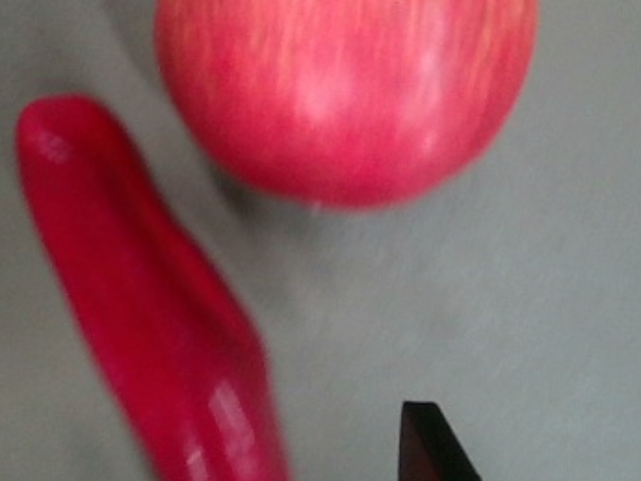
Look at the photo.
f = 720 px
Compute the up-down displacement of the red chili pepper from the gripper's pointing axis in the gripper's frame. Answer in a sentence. Aligning the fingers with the red chili pepper, as seen in the wrist camera, takes a vertical move of 0.021m up.
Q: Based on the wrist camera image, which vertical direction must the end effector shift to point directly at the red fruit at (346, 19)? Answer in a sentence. In my own camera frame, to point at the red fruit at (346, 19) I have to go up.
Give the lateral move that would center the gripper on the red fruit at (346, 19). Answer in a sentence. The side offset from the fingertips to the red fruit at (346, 19) works out to 0.029m right.
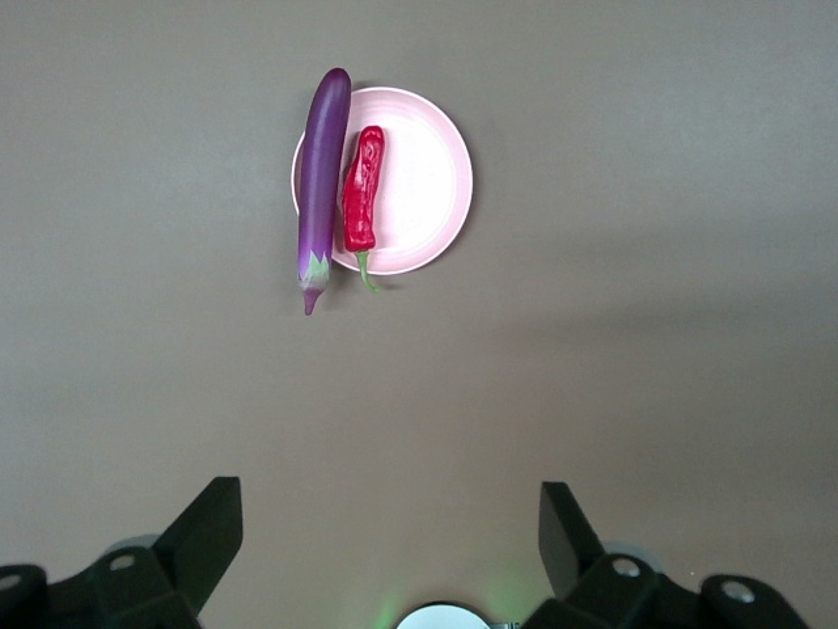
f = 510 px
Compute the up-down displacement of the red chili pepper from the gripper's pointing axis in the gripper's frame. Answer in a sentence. Aligning the fingers with the red chili pepper, as seen in the wrist camera, takes a vertical move of 0.179m up.
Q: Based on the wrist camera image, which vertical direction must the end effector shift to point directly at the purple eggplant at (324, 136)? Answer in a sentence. In my own camera frame, to point at the purple eggplant I have to go up.
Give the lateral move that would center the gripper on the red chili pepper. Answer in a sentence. The side offset from the fingertips to the red chili pepper works out to 0.055m left.
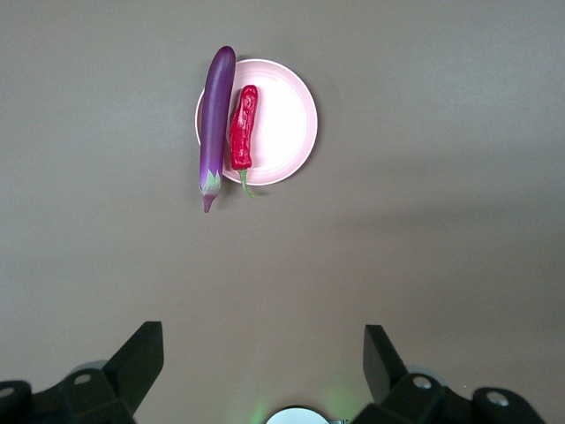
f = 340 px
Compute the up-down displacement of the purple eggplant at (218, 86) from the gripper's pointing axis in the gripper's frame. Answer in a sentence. Aligning the fingers with the purple eggplant, as seen in the wrist camera, takes a vertical move of 0.222m up.
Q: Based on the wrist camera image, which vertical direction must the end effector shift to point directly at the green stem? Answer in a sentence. In my own camera frame, to point at the green stem I have to go up.
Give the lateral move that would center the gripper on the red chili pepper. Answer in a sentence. The side offset from the fingertips to the red chili pepper works out to 0.055m left.
